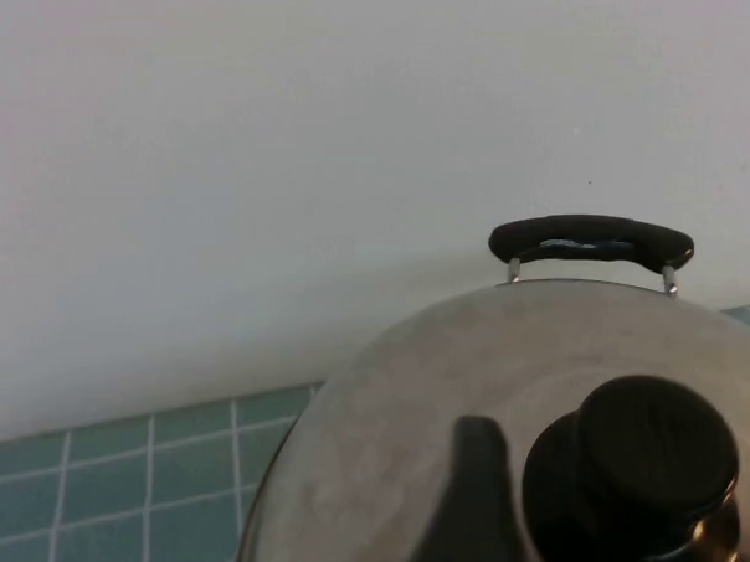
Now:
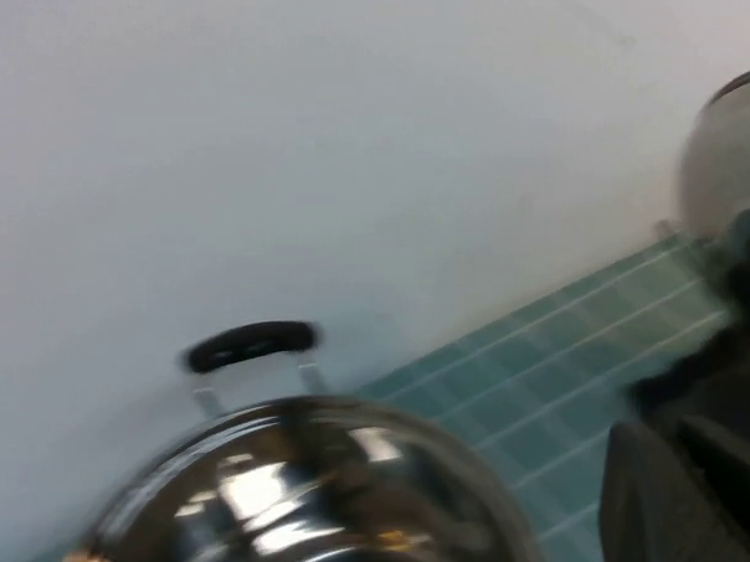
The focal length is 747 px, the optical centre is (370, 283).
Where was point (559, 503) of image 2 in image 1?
out of view
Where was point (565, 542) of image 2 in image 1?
out of view
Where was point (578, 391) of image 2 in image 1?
out of view
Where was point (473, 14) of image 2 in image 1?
out of view
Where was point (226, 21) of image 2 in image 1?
out of view
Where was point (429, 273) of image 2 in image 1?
out of view
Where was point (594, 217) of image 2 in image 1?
out of view
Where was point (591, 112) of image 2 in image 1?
out of view
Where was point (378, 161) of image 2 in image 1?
out of view
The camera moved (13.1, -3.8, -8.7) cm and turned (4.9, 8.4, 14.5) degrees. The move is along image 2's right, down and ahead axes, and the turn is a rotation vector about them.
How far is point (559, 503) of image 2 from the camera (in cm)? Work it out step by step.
Match in image 1: out of view, so can't triangulate
Depth by eye ≈ 50.3 cm
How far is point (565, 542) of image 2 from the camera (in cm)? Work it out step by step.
Match in image 1: out of view, so can't triangulate
Depth by eye ≈ 47.7 cm
